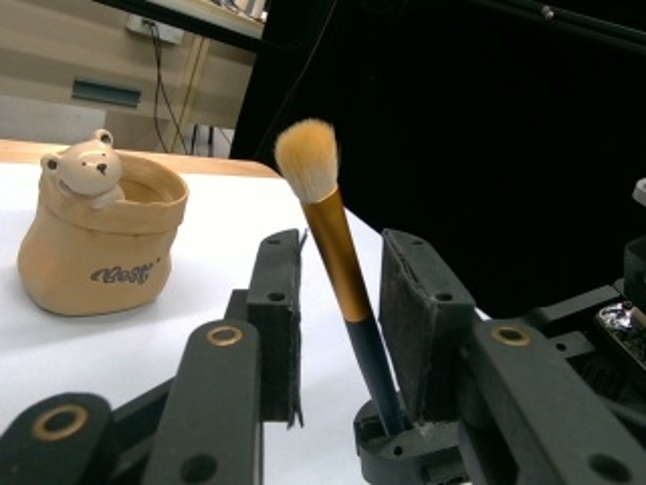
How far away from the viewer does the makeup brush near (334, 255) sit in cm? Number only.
8.5
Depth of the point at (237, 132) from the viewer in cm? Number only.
159.4
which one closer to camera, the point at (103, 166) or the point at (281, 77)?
point at (103, 166)
